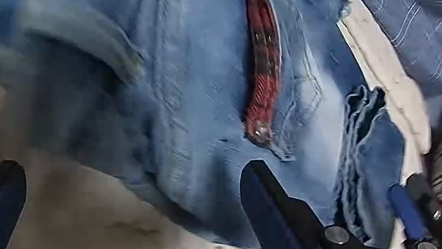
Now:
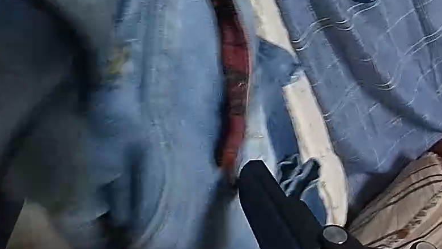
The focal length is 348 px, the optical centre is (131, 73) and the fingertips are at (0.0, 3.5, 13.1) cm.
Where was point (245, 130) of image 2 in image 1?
[280, 81]
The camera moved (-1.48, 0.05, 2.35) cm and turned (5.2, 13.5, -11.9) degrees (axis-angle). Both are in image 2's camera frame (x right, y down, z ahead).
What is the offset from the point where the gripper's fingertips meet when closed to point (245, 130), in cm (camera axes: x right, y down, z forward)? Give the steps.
Match in image 1: (280, 81)
Lens distortion: too large to triangulate
Estimated depth ≈ 13.7 cm
Right of the camera ≈ 4.7 cm
Down from the camera ≈ 2.3 cm
Offset = (right, down, depth) - fingertips = (4.7, 2.3, 13.7) - (0.0, 3.5, 13.1) = (4.7, -1.2, 0.6) cm
Between the fingers? maybe
